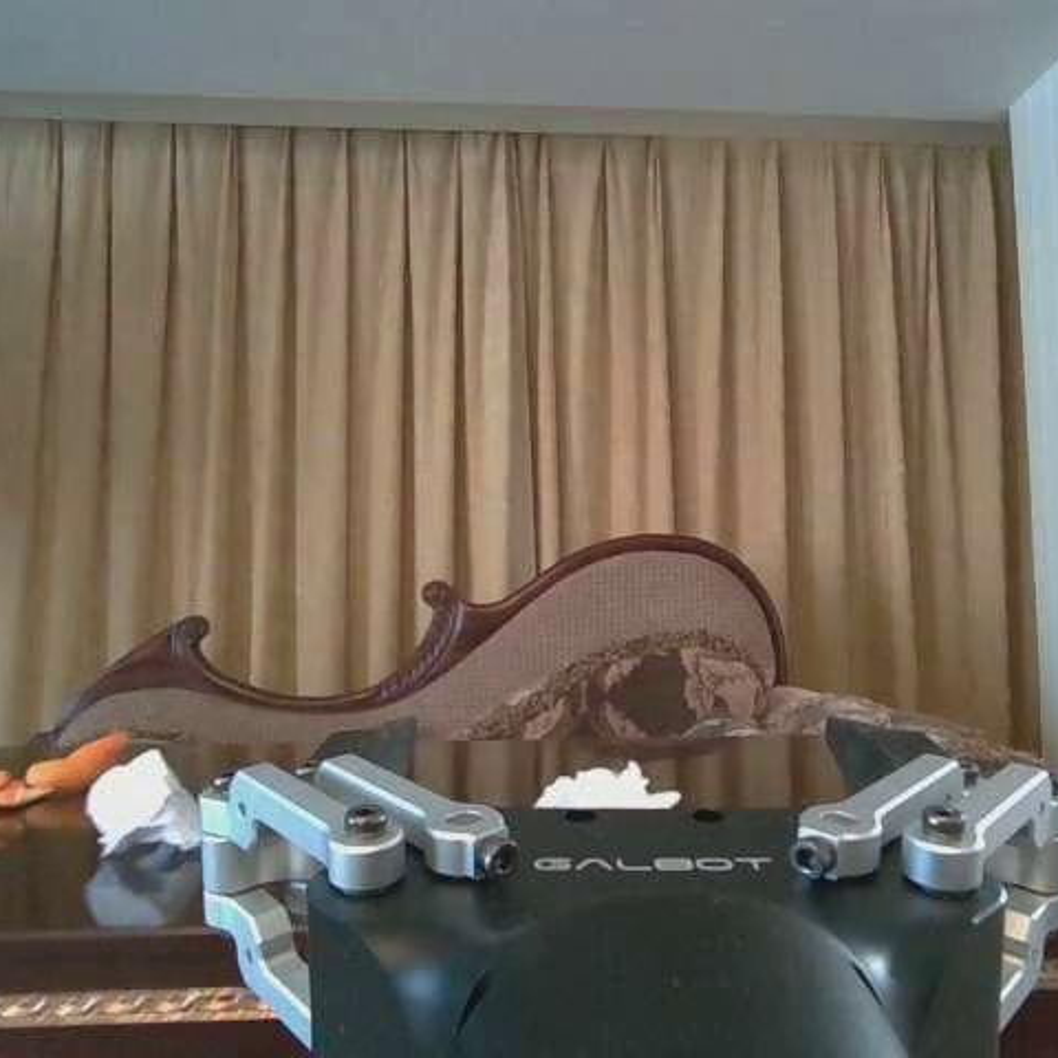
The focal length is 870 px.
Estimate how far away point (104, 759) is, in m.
0.644
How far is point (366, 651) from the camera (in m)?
2.496
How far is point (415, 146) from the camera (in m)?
2.612
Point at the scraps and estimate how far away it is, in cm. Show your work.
Position in the image: (139, 801)
Endpoints: (96, 829), (188, 793)
Size in the image = √((188 − 96)² + (829 − 793)²) = 99 px
True size ≈ 5.2 cm
Depth = focal length × true size ÷ size in the image = 870 × 5.2 ÷ 99 = 45.7 cm
